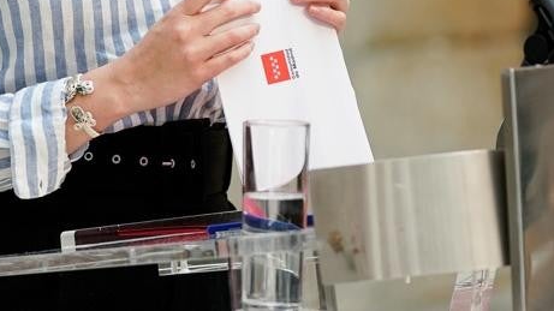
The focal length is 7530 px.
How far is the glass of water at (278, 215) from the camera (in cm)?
649.0
